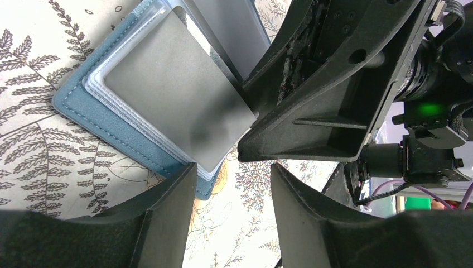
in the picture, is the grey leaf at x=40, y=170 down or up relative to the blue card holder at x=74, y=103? down
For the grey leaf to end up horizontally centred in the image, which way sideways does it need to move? right
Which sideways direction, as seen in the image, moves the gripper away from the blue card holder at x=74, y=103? right
